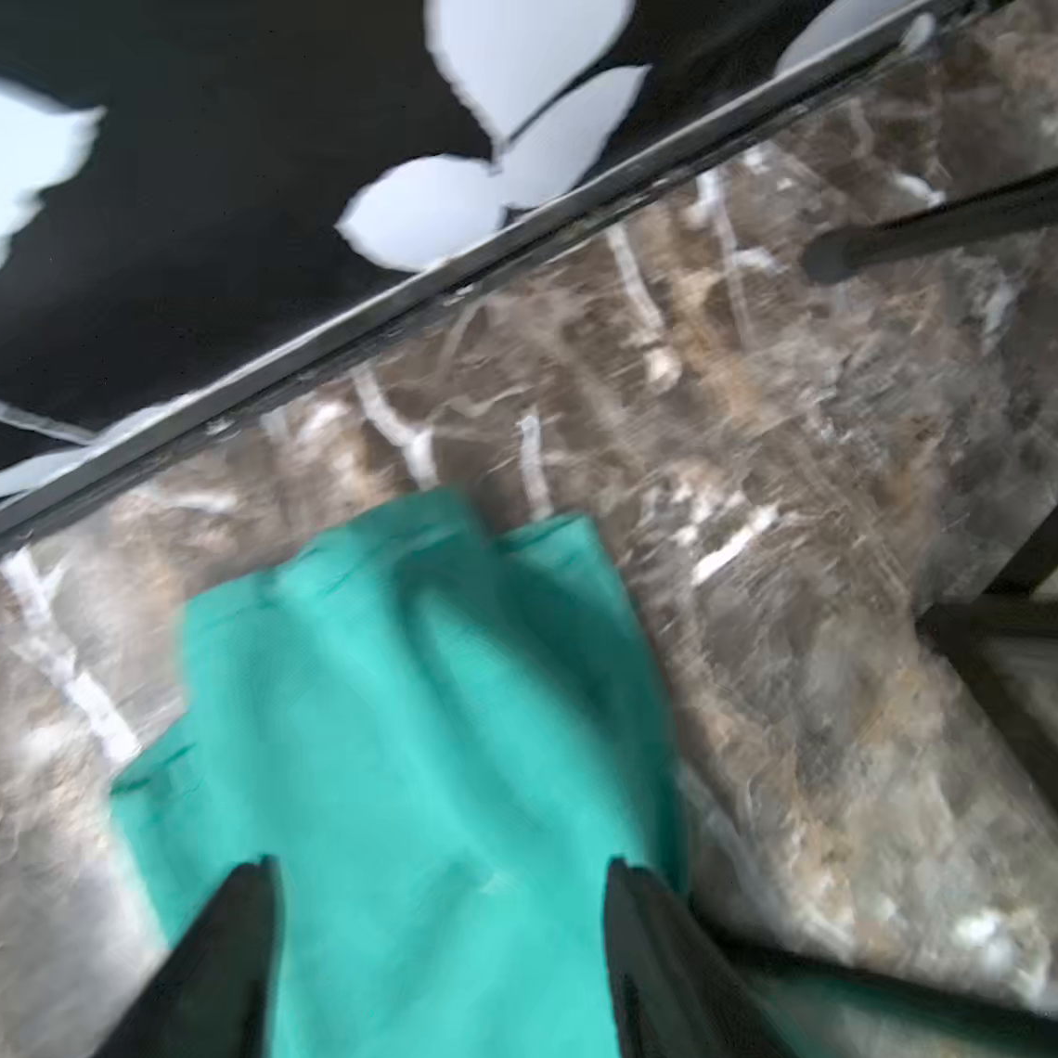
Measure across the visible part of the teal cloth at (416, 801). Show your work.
Actual size ≈ 21.1 cm
Edges: (113, 805), (674, 798)
Apparent size = √((674 − 113)² + (805 − 798)²) = 561 px
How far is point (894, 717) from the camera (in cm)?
23.2
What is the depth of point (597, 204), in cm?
30.1
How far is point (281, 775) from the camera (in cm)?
23.8
